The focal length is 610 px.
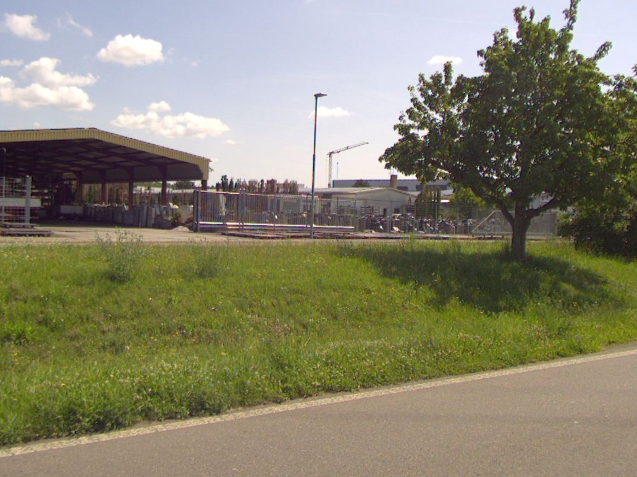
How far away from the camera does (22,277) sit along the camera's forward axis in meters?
7.83

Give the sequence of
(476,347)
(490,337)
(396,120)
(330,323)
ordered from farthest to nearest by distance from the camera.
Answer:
(396,120) → (330,323) → (490,337) → (476,347)

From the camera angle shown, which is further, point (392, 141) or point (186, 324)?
point (392, 141)

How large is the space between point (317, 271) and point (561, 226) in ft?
43.3

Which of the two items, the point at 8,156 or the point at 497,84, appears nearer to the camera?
the point at 497,84

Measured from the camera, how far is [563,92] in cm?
1405

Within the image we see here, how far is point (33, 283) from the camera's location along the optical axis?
768 cm

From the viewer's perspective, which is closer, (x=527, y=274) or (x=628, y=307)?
(x=628, y=307)

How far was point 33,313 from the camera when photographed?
719cm

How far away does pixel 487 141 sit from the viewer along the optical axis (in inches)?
649

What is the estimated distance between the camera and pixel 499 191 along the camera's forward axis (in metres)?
15.7

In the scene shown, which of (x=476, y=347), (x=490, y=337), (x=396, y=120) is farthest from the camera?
(x=396, y=120)

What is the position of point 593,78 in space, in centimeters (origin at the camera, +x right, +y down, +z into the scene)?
(591, -337, 1395)

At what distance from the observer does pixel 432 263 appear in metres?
12.9

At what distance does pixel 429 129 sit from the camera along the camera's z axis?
1441 centimetres

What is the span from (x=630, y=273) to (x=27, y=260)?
13.7 meters

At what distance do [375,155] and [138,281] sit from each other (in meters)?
7.49

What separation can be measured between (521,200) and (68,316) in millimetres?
10624

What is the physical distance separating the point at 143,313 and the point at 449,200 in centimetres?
7600

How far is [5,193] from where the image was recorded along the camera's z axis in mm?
28811

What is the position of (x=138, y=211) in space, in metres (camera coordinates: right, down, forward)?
(-10.70, -1.53, 35.09)

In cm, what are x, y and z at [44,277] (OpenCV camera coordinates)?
(-377, 53, 801)

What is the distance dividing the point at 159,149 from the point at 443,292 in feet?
83.0
